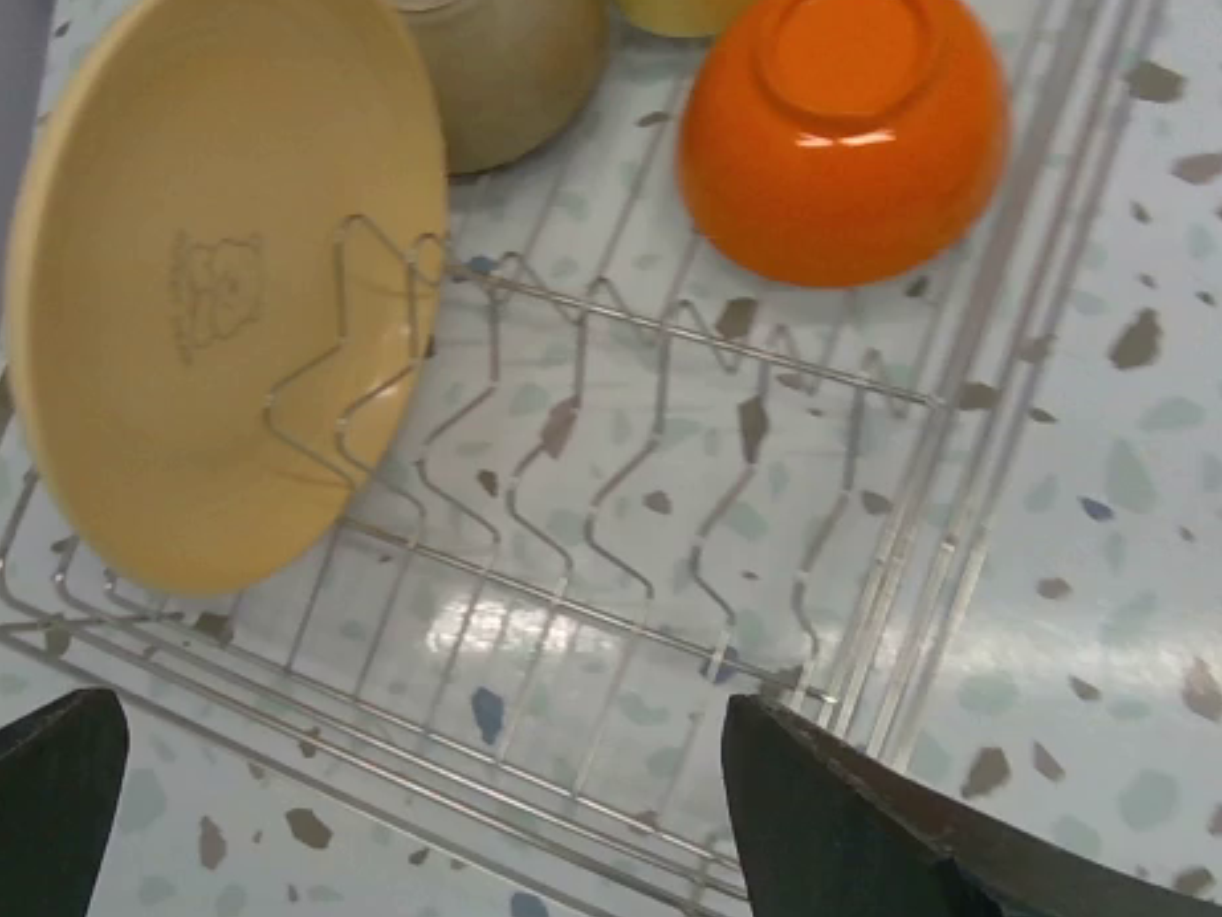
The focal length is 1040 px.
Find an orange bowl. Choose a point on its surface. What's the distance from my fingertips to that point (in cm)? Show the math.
Where the fingertips would meet: at (420, 714), depth ≈ 14.8 cm
Orange bowl: at (846, 112), depth ≈ 32.3 cm
Forward = object depth − fingertip depth = 32.3 − 14.8 = 17.5 cm
Right of the fingertips ≈ 12.4 cm
Down from the fingertips ≈ -16.0 cm
Total distance = √(forward² + right² + down²) = √(17.5² + 12.4² + (-16.0)²) = 26.8 cm
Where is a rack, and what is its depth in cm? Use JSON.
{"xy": [677, 483], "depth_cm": 39.6}
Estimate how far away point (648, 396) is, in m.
0.405
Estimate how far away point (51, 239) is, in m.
0.250
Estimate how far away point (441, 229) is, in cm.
39.4
